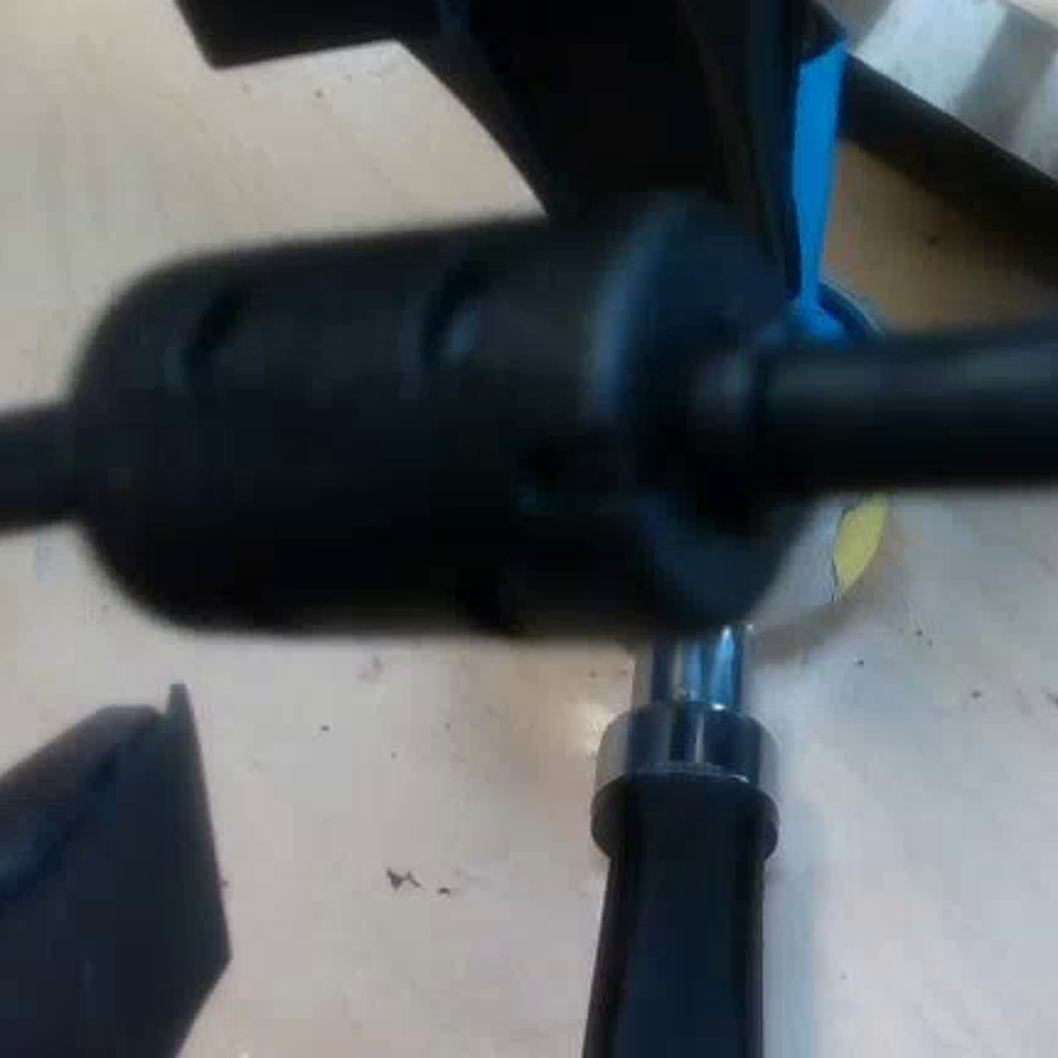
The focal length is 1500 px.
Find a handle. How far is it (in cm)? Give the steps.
Location: (687, 837)
Edges: (604, 913), (761, 920)
Span in pixels = √((761 - 604)² + (920 - 913)²) = 157 px
True span ≈ 2.0 cm
Distance = focal length × true span / span in pixels = 1500 × 2.0 / 157 = 19.1 cm
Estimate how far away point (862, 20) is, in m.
0.297
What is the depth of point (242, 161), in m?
0.311
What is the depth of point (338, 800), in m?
0.224
